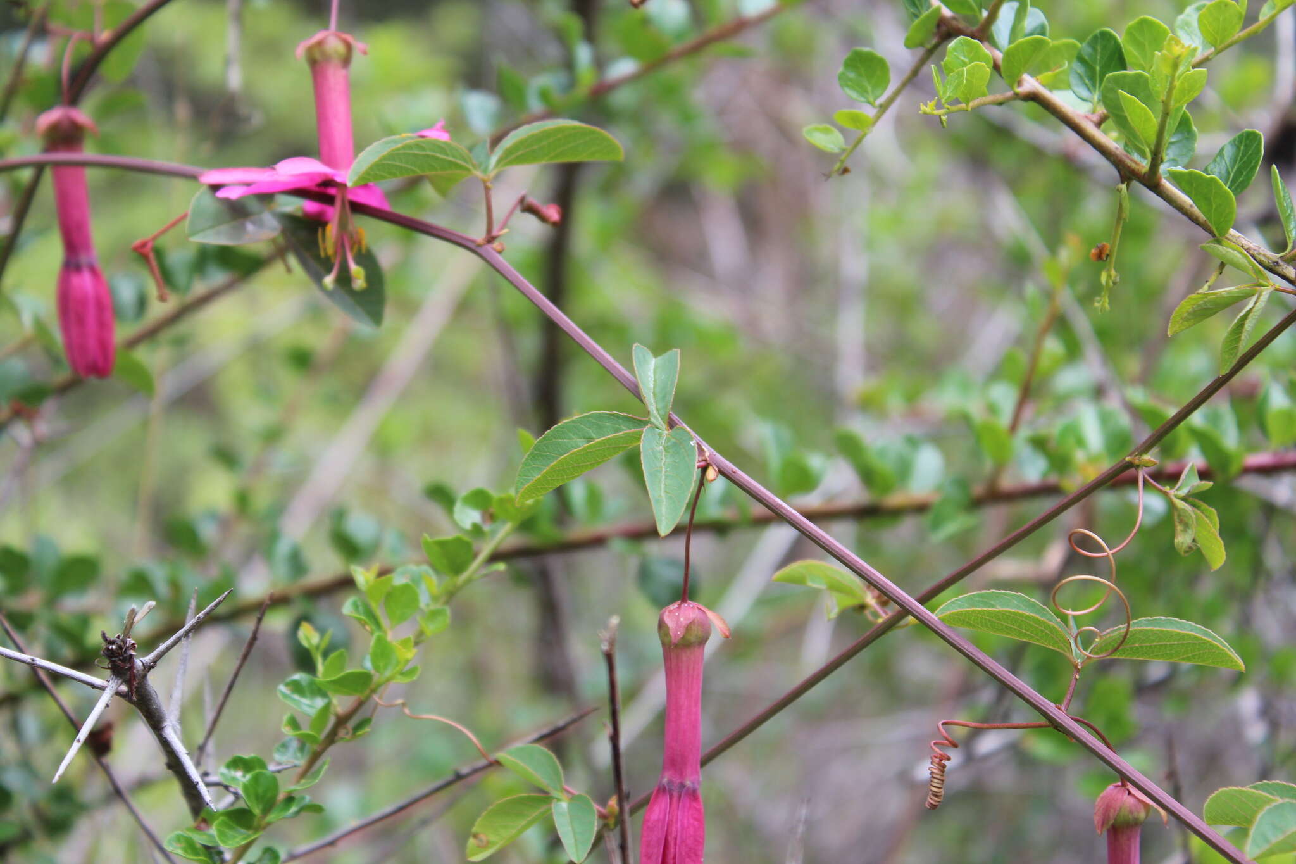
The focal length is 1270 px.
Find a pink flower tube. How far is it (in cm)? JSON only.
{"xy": [78, 254], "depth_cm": 36.6}
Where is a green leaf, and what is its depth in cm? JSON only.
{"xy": [1169, 644], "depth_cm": 28.9}
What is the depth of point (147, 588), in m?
0.469
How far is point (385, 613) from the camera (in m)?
0.342
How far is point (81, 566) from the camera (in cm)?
46.5
